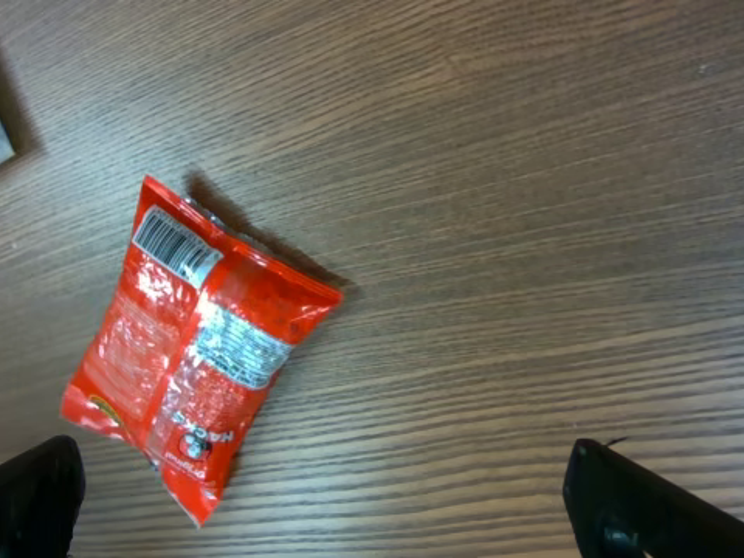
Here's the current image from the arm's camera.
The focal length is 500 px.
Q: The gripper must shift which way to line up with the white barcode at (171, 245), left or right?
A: left
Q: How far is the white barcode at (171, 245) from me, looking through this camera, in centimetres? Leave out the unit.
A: 24
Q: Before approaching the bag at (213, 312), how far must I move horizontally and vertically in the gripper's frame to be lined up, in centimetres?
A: left 5 and down 4
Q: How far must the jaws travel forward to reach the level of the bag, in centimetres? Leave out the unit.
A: 14
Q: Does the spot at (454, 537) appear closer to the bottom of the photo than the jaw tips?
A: yes
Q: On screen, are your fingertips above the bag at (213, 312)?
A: no
